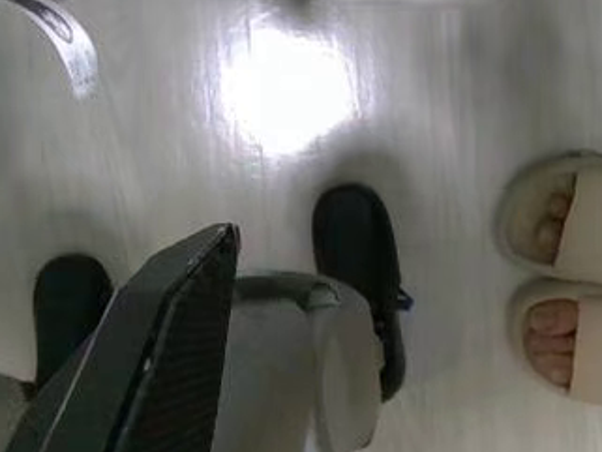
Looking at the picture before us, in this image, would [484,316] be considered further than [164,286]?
Yes

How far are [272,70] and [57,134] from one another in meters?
0.19

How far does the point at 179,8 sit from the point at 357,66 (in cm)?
15.7

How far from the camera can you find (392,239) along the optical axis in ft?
2.08

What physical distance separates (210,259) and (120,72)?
22.54 inches

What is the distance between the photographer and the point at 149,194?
674mm

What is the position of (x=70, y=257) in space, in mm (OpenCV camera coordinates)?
(-190, 25, 670)

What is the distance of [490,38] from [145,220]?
1.093 feet

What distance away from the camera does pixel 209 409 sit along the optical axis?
0.10 metres

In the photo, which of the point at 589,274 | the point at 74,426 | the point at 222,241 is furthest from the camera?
the point at 589,274

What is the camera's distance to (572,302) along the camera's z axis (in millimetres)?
617

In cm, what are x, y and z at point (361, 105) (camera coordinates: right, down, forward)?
(5.1, -10.2, 64.0)

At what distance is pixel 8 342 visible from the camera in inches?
28.14

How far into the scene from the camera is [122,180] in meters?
0.67

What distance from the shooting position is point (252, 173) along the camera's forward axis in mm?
661

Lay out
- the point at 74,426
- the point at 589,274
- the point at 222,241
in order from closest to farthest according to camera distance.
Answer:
the point at 74,426, the point at 222,241, the point at 589,274

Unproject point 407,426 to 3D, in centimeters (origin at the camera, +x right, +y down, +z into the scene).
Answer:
(9.8, 18.0, 70.3)

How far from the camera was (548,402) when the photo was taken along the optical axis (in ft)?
2.27

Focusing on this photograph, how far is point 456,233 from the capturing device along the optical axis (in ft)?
2.16

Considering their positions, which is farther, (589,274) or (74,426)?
(589,274)

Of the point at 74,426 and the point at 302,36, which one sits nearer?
the point at 74,426

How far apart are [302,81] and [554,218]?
0.24 m

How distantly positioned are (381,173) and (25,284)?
1.046 ft
